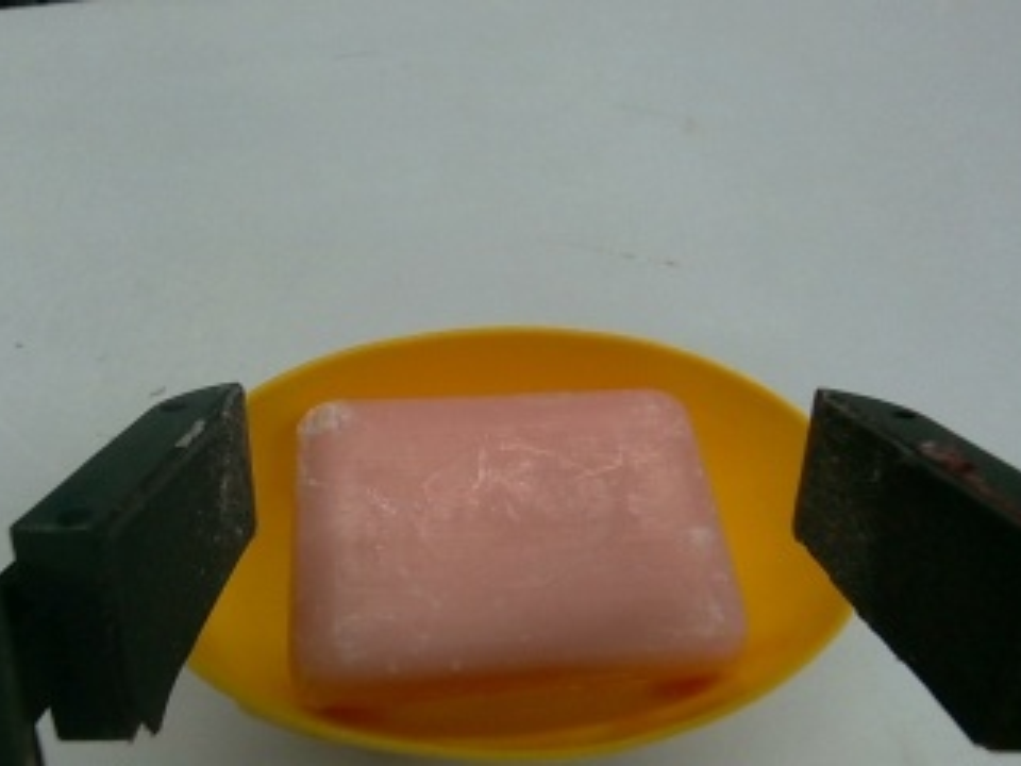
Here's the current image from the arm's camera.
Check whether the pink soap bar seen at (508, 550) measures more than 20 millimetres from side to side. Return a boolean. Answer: true
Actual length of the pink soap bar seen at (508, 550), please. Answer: around 73 millimetres
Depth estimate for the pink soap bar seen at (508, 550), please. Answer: around 115 millimetres
